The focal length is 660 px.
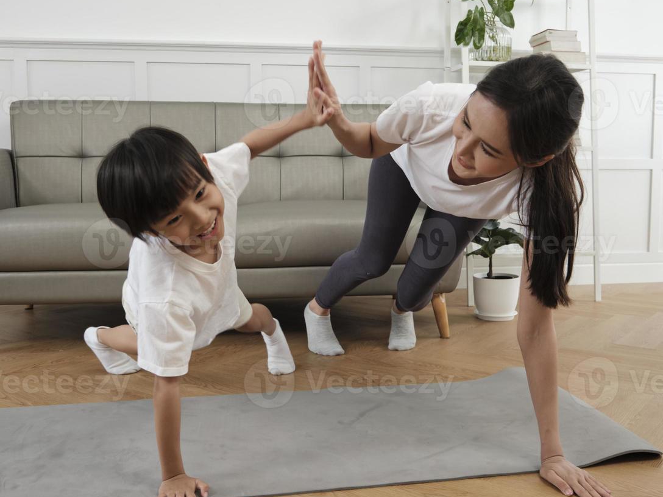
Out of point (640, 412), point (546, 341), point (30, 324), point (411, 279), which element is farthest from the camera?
point (30, 324)

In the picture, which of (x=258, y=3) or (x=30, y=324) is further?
(x=258, y=3)

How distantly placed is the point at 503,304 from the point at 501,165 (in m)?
1.49

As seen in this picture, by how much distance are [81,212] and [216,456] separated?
1105mm

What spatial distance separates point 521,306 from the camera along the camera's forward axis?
4.03ft

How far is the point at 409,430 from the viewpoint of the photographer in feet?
4.57

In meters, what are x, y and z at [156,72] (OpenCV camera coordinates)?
(-0.76, -0.76, 2.85)

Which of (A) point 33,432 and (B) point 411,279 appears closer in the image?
(A) point 33,432

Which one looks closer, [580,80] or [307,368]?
[307,368]

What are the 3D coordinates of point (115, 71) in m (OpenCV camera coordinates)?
(-0.93, -0.76, 2.82)

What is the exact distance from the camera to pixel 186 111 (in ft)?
8.37

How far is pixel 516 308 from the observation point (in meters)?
2.67

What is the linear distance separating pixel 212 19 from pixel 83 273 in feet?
4.63

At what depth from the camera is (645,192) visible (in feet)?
10.8

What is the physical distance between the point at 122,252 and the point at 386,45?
64.8 inches

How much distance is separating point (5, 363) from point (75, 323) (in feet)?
1.70

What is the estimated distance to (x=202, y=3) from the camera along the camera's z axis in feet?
9.39

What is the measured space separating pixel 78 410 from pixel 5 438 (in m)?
0.19

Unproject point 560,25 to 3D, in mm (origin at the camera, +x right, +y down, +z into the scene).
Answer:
(1079, -1054, 3179)

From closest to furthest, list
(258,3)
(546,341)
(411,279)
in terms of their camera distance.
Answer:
(546,341) < (411,279) < (258,3)

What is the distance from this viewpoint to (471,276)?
276 cm

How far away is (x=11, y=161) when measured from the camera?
2.42m

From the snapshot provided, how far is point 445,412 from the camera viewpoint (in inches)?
58.9
